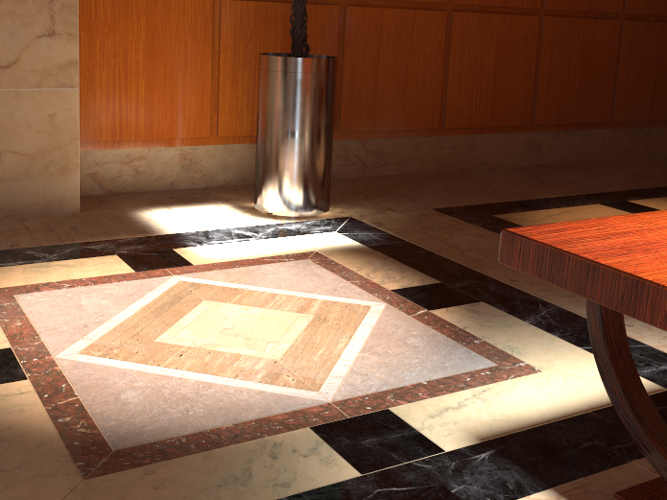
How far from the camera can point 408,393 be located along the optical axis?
2366 millimetres

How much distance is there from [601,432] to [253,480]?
903mm

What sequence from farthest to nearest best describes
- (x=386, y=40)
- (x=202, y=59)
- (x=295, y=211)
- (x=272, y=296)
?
(x=386, y=40)
(x=202, y=59)
(x=295, y=211)
(x=272, y=296)

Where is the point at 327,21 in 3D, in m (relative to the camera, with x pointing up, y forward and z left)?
(1.33, 4.86, 0.03)

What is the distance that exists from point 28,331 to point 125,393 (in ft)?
1.81

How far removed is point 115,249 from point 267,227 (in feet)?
2.48

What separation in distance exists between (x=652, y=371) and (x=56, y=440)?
1.70 metres

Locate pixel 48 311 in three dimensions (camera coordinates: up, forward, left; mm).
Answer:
(-200, 2817, 937)

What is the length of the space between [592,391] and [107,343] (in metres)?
1.42

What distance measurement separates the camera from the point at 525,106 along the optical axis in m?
5.82

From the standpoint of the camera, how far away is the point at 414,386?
2414 millimetres

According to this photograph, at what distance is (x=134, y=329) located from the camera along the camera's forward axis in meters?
2.70

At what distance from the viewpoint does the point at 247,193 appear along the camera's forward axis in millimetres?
4684

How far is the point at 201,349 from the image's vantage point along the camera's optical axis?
8.46 feet

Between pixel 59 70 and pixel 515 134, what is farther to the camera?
pixel 515 134

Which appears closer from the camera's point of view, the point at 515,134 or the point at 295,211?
the point at 295,211

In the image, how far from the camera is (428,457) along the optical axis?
2047mm

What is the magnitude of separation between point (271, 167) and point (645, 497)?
266 centimetres

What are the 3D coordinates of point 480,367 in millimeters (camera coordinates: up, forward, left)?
(-344, 2566, -434)

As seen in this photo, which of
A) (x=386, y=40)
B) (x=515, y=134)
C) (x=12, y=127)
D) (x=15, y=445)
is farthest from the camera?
(x=515, y=134)

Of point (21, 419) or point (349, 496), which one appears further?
point (21, 419)

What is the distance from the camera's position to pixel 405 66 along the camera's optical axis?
5221mm

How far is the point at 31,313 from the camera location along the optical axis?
9.16 feet
